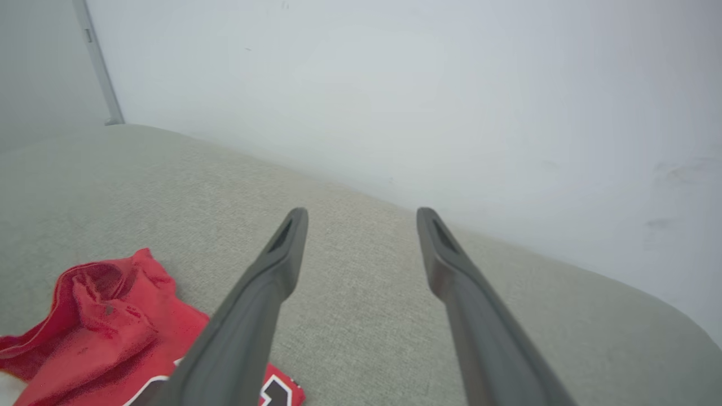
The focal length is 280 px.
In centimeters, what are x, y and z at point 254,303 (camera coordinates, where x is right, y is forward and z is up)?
(-2.6, 6.8, -2.6)

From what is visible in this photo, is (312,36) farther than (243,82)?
No

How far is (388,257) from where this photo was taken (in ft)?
1.064

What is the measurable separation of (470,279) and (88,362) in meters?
0.233

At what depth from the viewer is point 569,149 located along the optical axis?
0.458 m

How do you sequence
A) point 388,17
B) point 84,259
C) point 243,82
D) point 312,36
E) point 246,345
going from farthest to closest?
point 243,82, point 312,36, point 388,17, point 84,259, point 246,345

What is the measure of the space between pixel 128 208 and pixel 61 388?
0.249 meters

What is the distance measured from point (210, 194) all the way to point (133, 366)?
253 mm

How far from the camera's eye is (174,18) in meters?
0.663

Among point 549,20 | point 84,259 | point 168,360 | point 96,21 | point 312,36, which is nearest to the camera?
point 168,360

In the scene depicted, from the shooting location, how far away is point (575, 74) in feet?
1.354

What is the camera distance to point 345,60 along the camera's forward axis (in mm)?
543

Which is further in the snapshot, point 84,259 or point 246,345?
point 84,259

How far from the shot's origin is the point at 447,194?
0.582 metres

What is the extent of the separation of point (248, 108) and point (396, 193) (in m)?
0.430

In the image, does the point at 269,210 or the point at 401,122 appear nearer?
the point at 269,210

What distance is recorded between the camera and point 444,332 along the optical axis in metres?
0.250

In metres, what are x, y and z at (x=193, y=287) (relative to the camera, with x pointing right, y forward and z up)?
(-0.157, 0.258, -0.083)

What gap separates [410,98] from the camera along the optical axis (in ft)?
1.722

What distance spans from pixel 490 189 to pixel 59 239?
64.6cm

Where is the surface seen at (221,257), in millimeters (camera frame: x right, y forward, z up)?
(-146, 292, -61)

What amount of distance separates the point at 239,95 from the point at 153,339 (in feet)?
2.094

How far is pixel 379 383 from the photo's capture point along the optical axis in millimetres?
208
